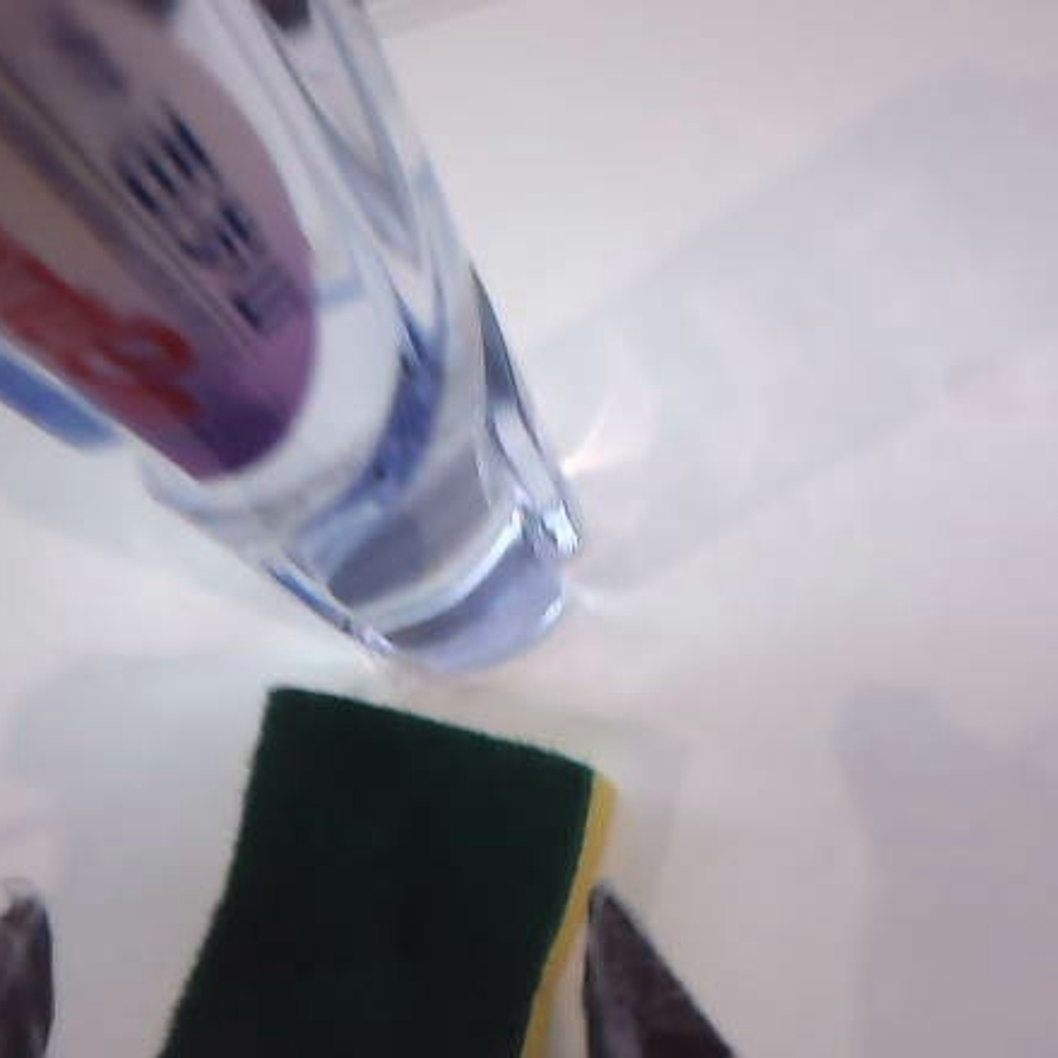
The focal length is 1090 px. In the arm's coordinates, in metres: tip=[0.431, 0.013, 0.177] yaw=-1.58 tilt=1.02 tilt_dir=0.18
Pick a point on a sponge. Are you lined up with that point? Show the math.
Sponge: at (402, 902)
Where the gripper would land, going straight down: (567, 956)
Error right in the picture ≈ -0.031 m
Error up in the picture ≈ 0.009 m
Picture right, in the arm's axes = (cos(yaw), sin(yaw)) = (cos(-1.58), sin(-1.58)) = (-0.009, -1.000)
Picture up, in the arm's axes = (-sin(yaw), cos(yaw)) = (1.000, -0.009)
Move = error right * picture right + error up * picture up = -0.031 * (-0.009, -1.000) + 0.009 * (1.000, -0.009) = (0.009, 0.031) m
Target = tip + move = (0.431, 0.013) + (0.009, 0.031) = (0.440, 0.044) m
Length of the move = sqrt(0.009^2 + 0.031^2) = 0.032 m
Lined up (within 0.02 m)? 0.032 >= 0.02, so no
